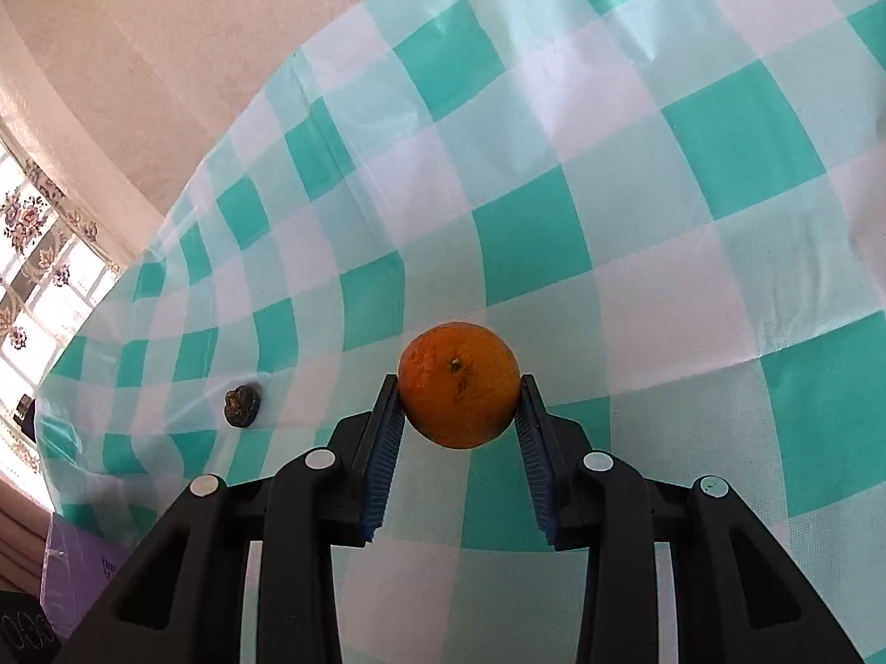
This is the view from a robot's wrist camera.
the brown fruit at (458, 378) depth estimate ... 4.1 inches.
